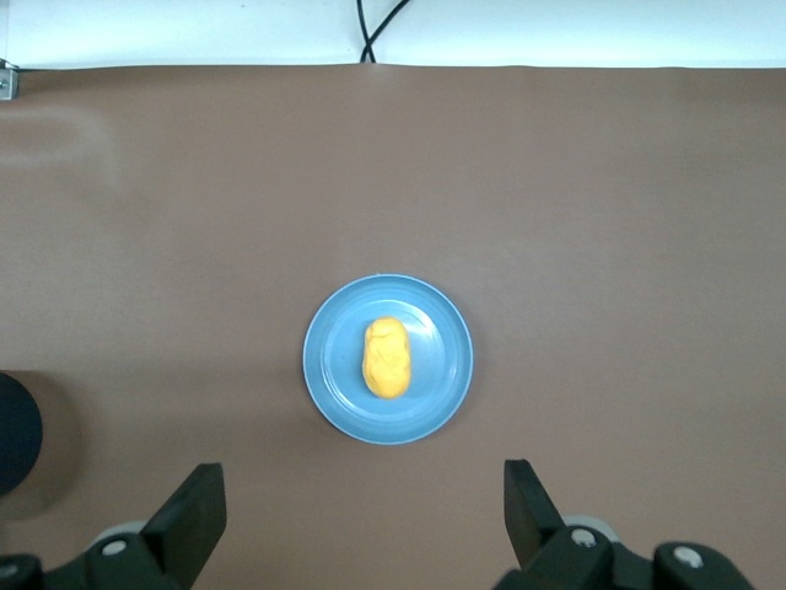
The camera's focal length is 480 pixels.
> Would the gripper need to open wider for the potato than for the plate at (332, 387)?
no
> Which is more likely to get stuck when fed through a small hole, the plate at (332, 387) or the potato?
the plate
